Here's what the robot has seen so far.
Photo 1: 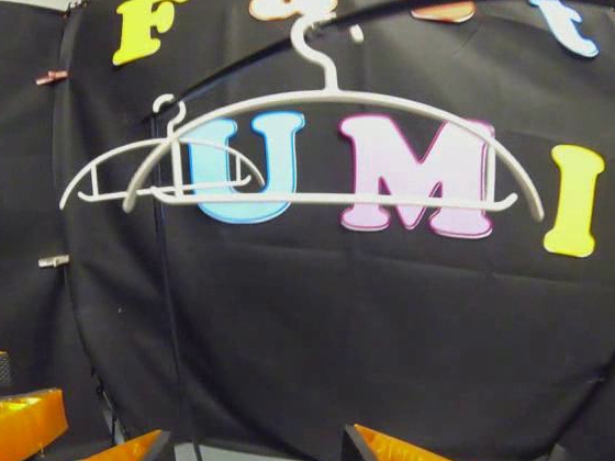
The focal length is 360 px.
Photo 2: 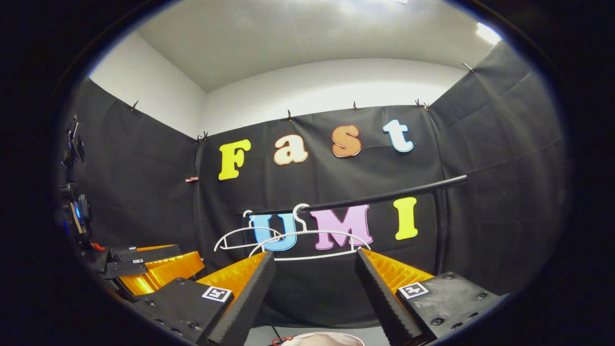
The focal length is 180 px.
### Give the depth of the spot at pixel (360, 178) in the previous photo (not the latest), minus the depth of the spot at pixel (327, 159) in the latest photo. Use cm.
-29.9 centimeters

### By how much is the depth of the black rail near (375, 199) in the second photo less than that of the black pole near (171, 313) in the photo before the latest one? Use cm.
40.4 centimeters

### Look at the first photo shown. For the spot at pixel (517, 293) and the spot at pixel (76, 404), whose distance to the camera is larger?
the spot at pixel (76, 404)

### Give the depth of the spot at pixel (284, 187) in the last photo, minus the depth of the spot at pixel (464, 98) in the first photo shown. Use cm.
36.5 centimeters

